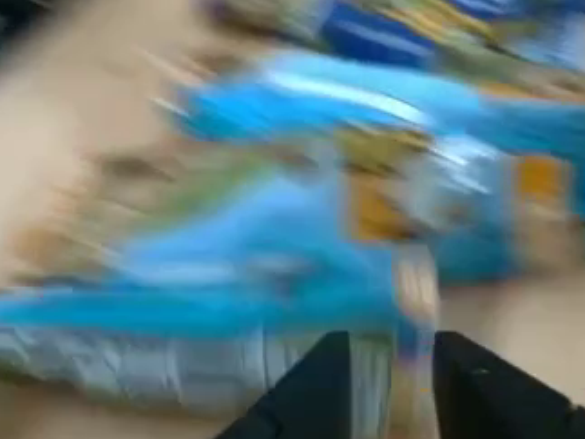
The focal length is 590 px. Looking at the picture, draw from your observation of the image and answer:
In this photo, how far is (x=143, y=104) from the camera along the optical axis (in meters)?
0.198

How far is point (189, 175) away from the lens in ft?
0.468

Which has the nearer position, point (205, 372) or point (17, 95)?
point (205, 372)

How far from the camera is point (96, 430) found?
12.9 cm

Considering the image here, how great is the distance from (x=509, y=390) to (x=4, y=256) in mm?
141

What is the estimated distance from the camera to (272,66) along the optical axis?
0.155 meters

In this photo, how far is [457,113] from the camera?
130 mm

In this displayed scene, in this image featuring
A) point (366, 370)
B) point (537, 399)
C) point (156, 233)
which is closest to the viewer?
point (537, 399)

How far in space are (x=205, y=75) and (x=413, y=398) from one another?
130 mm

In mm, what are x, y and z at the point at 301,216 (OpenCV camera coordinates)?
(2, 0, 128)

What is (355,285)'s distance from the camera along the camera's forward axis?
118 mm

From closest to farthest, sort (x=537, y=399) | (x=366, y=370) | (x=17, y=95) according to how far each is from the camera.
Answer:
(x=537, y=399), (x=366, y=370), (x=17, y=95)

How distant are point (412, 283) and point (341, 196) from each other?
2.5 cm

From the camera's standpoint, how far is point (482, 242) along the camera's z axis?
0.127 metres

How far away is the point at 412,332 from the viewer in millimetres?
115

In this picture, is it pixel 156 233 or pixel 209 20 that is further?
pixel 209 20

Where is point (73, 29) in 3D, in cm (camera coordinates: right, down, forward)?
(-8.2, -7.1, 23.0)

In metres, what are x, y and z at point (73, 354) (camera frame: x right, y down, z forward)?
(-0.045, 0.028, 0.124)

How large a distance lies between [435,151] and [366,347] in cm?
4.4

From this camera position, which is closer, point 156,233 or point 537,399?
point 537,399

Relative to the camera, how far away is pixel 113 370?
0.123 metres

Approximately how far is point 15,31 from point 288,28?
0.114 m

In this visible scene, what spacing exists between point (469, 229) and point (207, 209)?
59mm
